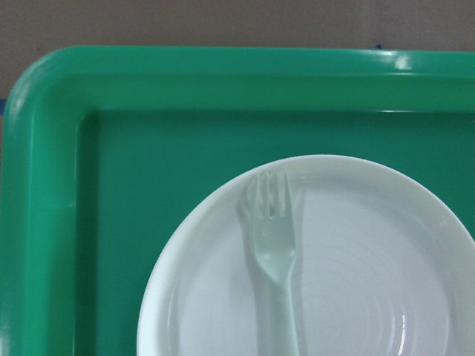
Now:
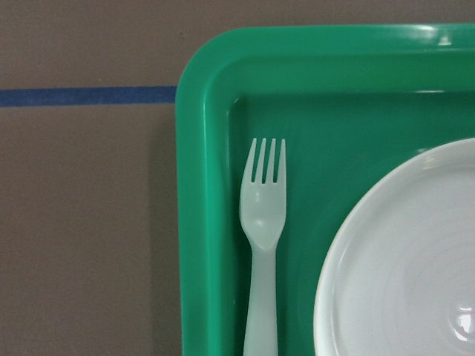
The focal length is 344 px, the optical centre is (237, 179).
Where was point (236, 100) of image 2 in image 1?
[86, 114]
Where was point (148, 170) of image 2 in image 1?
out of view
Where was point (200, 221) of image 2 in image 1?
[23, 234]
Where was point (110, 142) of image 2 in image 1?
out of view
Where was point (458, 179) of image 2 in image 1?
[297, 195]
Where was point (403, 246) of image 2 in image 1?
[244, 258]
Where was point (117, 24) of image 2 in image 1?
out of view
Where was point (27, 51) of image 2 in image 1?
out of view
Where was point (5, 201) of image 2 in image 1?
out of view
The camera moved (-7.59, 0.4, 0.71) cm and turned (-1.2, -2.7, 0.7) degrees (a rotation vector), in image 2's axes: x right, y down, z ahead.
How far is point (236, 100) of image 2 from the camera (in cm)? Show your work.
Match in image 1: (86, 114)
Lens distortion: small
Without the rotation = (86, 114) rotated by (1.2, 2.7, -0.7) degrees = (104, 110)
Shift in x = 104 - 236 = -132 px
Pixels from centre = 104 - 237 = -133 px
Depth = (focal length · move right - pixels from centre · move ahead) / shift = (344 · (-7.59) - (-133) · 0.71) / (-132) = (-2610.96 - (-94.43)) / (-132) = -2516.53 / (-132) = 19.1 cm
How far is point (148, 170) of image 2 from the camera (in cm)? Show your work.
Match in image 1: out of view, so can't triangulate
Estimated depth ≈ 19.7 cm
